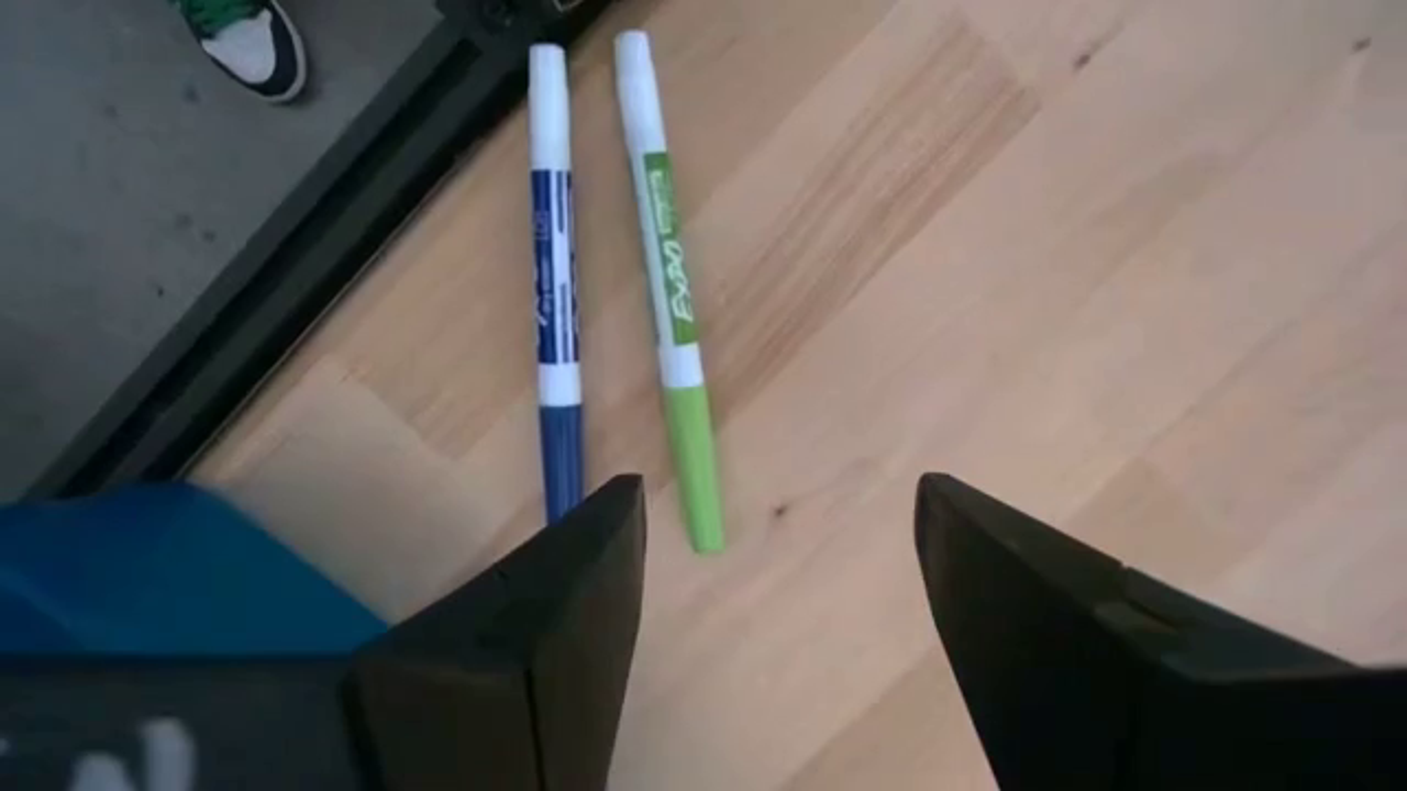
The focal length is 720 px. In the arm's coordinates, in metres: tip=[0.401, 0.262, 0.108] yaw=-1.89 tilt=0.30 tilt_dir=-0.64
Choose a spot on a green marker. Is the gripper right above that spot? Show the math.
Green marker: at (682, 363)
Spot straight below the gripper: (713, 443)
Gap right in the picture ≈ -0.008 m
Gap up in the picture ≈ 0.022 m
Picture right, in the arm's axes = (cos(yaw), sin(yaw)) = (cos(-1.89), sin(-1.89)) = (-0.314, -0.949)
Picture up, in the arm's axes = (-sin(yaw), cos(yaw)) = (0.949, -0.314)
Move = gap right * picture right + gap up * picture up = -0.008 * (-0.314, -0.949) + 0.022 * (0.949, -0.314) = (0.023, 0.001) m
New position = tip + move = (0.401, 0.262) + (0.023, 0.001) = (0.424, 0.263) m
Distance to move = sqrt(0.023^2 + 0.001^2) = 0.023 m
Lined up (within 0.02 m)? 0.023 >= 0.02, so no
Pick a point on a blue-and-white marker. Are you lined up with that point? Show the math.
Blue-and-white marker: at (550, 110)
Spot straight below the gripper: (713, 443)
Gap right in the picture ≈ -0.042 m
Gap up in the picture ≈ 0.085 m
Picture right, in the arm's axes = (cos(yaw), sin(yaw)) = (cos(-1.89), sin(-1.89)) = (-0.314, -0.949)
Picture up, in the arm's axes = (-sin(yaw), cos(yaw)) = (0.949, -0.314)
Move = gap right * picture right + gap up * picture up = -0.042 * (-0.314, -0.949) + 0.085 * (0.949, -0.314) = (0.094, 0.013) m
New position = tip + move = (0.401, 0.262) + (0.094, 0.013) = (0.495, 0.275) m
Distance to move = sqrt(0.094^2 + 0.013^2) = 0.095 m
Lined up (within 0.02 m)? 0.095 >= 0.02, so no
